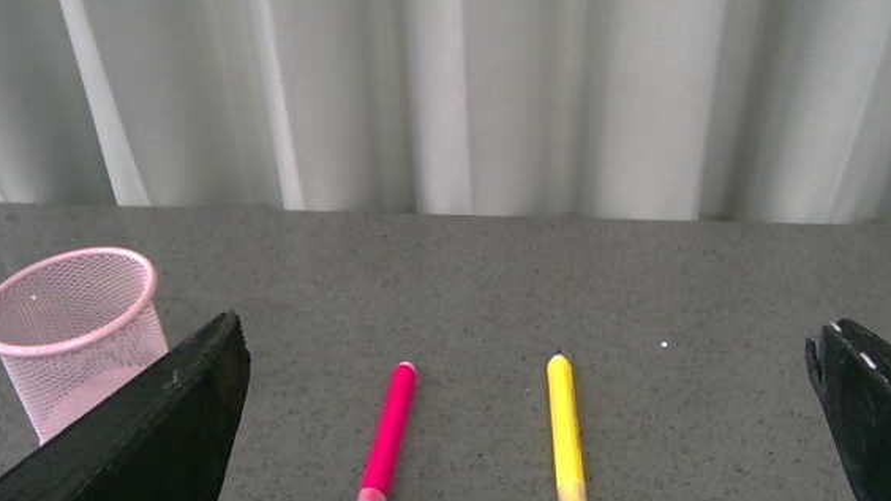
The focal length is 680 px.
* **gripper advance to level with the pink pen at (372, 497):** 152 millimetres
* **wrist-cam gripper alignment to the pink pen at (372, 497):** left by 60 millimetres and down by 261 millimetres
